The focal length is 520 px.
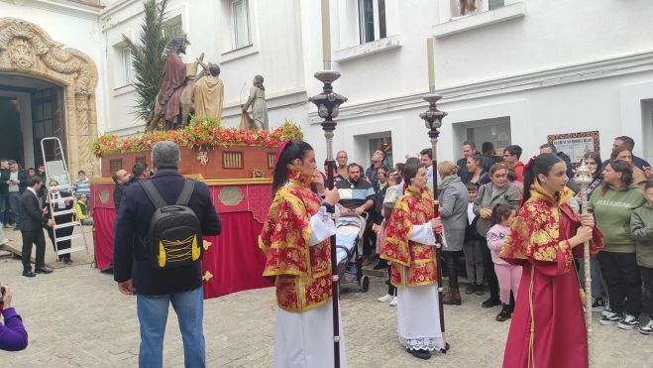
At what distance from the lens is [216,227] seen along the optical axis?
3910 mm

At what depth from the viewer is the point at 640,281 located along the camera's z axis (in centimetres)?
542

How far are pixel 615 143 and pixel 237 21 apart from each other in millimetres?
10132

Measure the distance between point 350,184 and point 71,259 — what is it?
675cm

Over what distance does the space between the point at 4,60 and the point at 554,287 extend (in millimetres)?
17065

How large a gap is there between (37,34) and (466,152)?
14.6m

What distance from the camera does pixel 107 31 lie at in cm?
1778

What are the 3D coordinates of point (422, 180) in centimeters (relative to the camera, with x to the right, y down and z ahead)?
(91, -4, 490)

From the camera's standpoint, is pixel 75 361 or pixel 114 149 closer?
pixel 75 361

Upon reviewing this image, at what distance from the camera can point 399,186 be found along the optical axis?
7.41 meters

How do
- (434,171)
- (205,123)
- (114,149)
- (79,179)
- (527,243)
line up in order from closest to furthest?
(527,243), (434,171), (205,123), (114,149), (79,179)

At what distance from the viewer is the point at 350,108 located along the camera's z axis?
35.0 ft

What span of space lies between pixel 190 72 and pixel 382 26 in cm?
390

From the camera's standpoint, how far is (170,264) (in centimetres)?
342

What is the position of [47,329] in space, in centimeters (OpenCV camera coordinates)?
(-331, 173, 612)

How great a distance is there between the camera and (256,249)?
793cm

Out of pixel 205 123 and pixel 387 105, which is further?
pixel 387 105

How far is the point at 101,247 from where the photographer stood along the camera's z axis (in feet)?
31.2

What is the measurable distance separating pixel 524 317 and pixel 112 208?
25.8ft

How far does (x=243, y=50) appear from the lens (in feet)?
42.7

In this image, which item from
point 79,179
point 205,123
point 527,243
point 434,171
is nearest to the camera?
point 527,243

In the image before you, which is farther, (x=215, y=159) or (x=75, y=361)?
(x=215, y=159)

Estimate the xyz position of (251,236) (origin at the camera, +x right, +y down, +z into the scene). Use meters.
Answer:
(-1.15, 0.80, 7.90)
